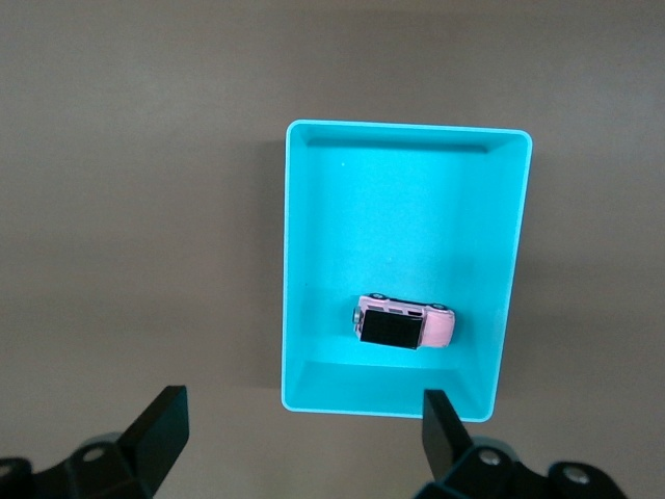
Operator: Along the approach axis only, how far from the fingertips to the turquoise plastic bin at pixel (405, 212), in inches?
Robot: 13.8 in.
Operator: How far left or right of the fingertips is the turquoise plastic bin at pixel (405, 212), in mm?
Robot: Right 103 mm.
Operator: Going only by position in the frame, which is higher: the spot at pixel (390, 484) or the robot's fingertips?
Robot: The robot's fingertips.
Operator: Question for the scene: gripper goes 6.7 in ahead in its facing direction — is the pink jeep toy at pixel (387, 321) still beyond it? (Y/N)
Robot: Y.
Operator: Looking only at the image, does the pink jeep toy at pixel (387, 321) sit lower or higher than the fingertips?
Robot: Higher.
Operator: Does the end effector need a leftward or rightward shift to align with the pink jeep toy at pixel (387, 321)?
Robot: Right.
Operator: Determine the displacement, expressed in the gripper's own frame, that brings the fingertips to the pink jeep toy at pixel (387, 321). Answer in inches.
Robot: Right 3.0 in, down 2.4 in and forward 12.3 in.
